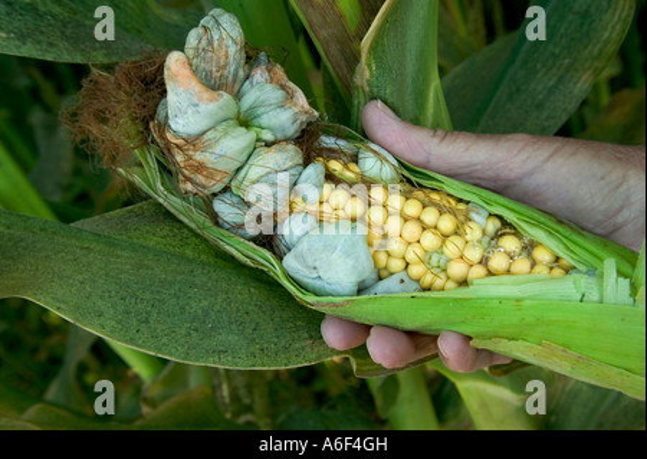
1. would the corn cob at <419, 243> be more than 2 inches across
Yes
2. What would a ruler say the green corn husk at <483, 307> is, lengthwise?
Approx. 8.8 inches
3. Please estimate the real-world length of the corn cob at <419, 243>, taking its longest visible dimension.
Approx. 9.0 inches
